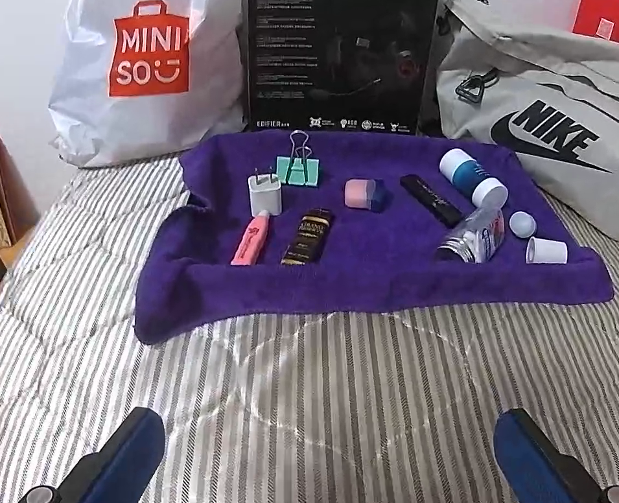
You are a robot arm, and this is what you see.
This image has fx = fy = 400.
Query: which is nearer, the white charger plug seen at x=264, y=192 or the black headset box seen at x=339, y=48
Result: the white charger plug
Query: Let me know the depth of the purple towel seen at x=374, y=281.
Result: 26.3 cm
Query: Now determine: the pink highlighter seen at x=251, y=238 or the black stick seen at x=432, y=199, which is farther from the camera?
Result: the black stick
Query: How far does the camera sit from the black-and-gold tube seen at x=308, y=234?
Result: 31.9 cm
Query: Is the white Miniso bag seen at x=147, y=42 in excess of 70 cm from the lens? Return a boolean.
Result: false
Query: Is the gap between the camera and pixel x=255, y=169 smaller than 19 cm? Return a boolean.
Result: false
